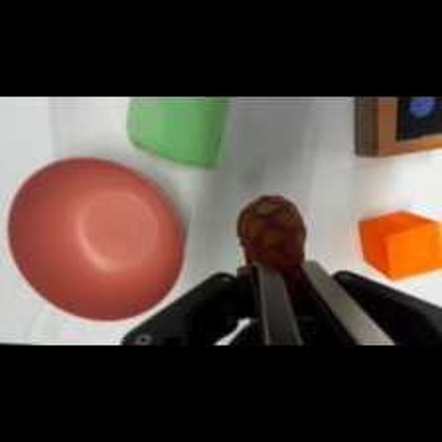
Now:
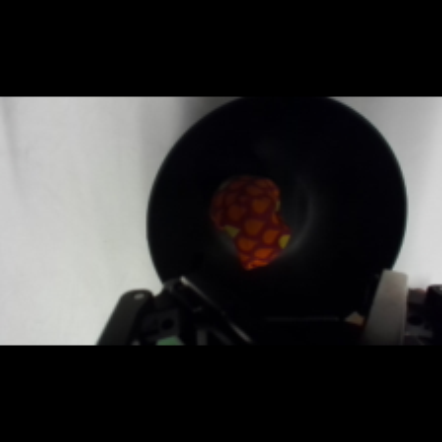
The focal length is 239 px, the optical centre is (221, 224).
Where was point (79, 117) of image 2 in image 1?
out of view
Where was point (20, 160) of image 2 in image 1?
out of view
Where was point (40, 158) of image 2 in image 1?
out of view
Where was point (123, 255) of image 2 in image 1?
out of view
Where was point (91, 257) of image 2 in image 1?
out of view
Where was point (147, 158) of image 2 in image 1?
out of view
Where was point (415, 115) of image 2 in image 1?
out of view
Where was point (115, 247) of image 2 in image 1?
out of view
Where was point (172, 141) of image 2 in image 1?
out of view
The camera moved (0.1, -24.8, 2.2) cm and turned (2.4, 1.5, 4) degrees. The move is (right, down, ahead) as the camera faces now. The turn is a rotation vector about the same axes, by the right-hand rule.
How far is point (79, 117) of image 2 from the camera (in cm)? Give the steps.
Match in image 1: out of view, so can't triangulate
Depth by eye ≈ 19.5 cm
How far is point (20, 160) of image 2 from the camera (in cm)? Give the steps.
Match in image 1: out of view, so can't triangulate
Depth by eye ≈ 20.0 cm
